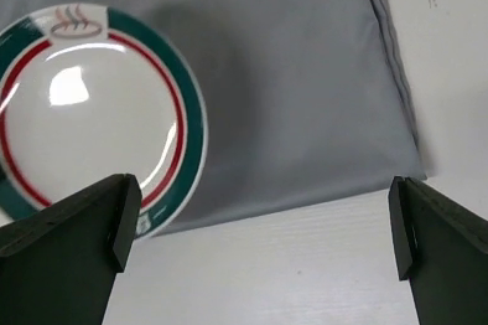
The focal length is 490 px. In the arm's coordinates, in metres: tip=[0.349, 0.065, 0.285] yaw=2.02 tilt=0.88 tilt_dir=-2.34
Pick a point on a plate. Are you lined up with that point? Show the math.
Plate: at (81, 97)
Going straight down, the gripper lands at: (402, 129)
Error right in the image ~ -0.241 m
Error up in the image ~ 0.025 m
Image right, in the arm's axes = (cos(yaw), sin(yaw)) = (cos(2.02), sin(2.02)) = (-0.434, 0.901)
Image up, in the arm's axes = (-sin(yaw), cos(yaw)) = (-0.901, -0.434)
Move = error right * image right + error up * image up = -0.241 * (-0.434, 0.901) + 0.025 * (-0.901, -0.434) = (0.082, -0.228) m
New position = tip + move = (0.349, 0.065) + (0.082, -0.228) = (0.431, -0.163) m
Distance to move = sqrt(0.082**2 + (-0.228)**2) = 0.242 m
Lined up (within 0.02 m)? 0.242 >= 0.02, so no
